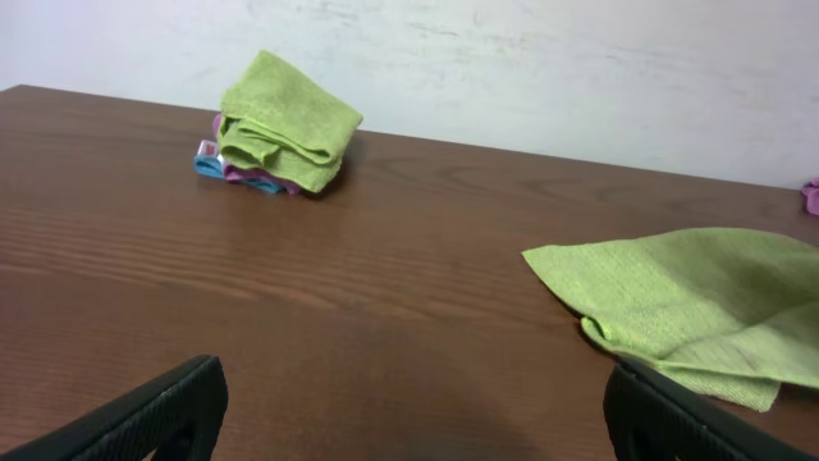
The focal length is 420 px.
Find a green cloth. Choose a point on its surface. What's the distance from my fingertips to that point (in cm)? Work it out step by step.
Where the fingertips would meet: at (408, 378), depth ≈ 9.5 cm
Green cloth: at (288, 123), depth ≈ 41.0 cm
Forward = object depth - fingertip depth = 41.0 - 9.5 = 31.5 cm
Right of the fingertips ≈ -12.1 cm
Down from the fingertips ≈ -14.0 cm
Straight-line distance = √(forward² + right² + down²) = √(31.5² + (-12.1)² + (-14.0)²) = 36.5 cm
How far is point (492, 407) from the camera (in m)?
0.27
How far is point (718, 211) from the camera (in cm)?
54.5
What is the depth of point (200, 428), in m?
0.09
